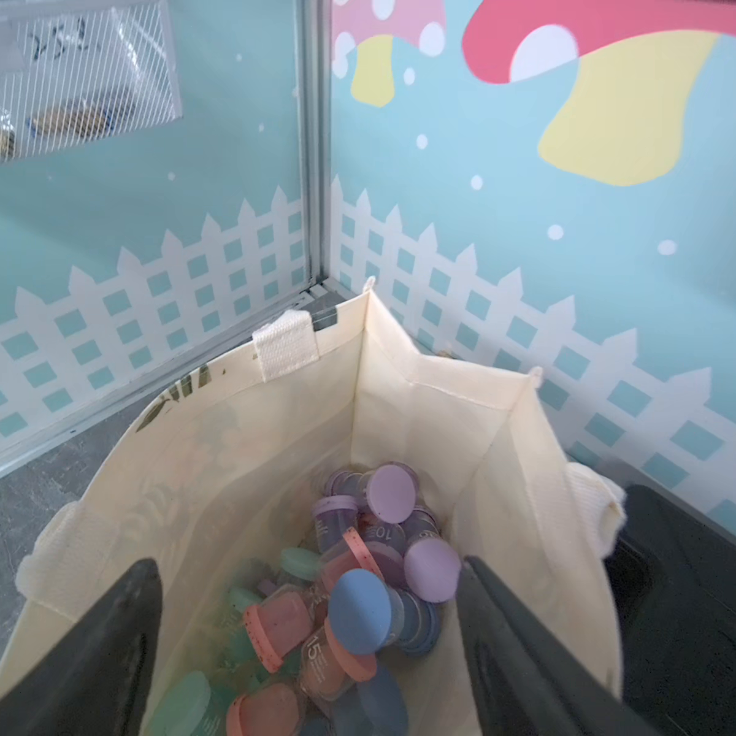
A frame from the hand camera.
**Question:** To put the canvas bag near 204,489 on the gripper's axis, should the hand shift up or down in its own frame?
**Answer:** Down

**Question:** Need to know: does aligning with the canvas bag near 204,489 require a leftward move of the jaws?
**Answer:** Yes

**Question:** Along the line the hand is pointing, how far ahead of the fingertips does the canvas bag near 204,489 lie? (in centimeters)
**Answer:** About 13.7 centimetres

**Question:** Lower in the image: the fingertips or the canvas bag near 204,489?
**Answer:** The fingertips

